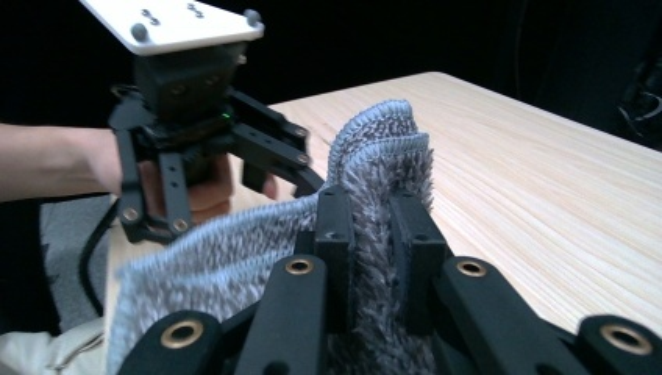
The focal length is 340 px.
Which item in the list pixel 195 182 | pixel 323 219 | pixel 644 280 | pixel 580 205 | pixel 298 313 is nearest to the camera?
pixel 298 313

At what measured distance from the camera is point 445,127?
48.2 centimetres

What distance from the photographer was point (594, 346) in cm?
5.2

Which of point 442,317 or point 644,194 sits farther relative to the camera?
point 644,194

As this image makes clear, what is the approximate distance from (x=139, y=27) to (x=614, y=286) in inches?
13.64

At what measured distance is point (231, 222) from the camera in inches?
4.17

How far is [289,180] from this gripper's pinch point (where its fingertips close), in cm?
9.6

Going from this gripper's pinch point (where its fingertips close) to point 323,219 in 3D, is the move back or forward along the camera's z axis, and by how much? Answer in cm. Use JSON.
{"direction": "back", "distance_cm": 3.1}

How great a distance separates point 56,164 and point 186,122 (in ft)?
0.53

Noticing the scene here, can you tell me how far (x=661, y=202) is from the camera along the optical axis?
1.086ft

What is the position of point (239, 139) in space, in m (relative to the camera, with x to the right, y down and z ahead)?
(-0.053, -0.028, 0.199)

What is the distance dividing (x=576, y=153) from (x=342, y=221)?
44.8cm

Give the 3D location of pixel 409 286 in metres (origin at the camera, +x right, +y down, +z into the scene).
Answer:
(0.017, 0.022, 0.075)

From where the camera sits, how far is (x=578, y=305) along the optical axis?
0.24 meters

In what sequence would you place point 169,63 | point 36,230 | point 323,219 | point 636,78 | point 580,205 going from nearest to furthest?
point 323,219 < point 169,63 < point 580,205 < point 36,230 < point 636,78

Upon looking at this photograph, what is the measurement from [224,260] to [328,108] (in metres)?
0.48

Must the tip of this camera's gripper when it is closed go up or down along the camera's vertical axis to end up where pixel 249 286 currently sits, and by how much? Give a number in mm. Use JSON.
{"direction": "down", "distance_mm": 22}

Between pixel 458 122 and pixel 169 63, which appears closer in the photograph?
pixel 169 63

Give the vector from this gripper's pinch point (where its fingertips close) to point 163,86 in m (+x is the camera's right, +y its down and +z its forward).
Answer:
(-0.093, -0.057, 0.057)

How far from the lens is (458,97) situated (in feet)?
1.88

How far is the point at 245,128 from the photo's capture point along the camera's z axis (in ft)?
0.67

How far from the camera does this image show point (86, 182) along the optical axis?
283mm

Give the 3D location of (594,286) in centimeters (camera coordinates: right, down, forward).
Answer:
(19.8, 7.5, 25.3)

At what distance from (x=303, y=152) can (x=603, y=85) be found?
1576 mm

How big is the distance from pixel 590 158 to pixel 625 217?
0.375 feet

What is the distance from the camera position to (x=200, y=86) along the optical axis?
0.18 metres

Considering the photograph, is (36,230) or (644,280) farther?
(36,230)
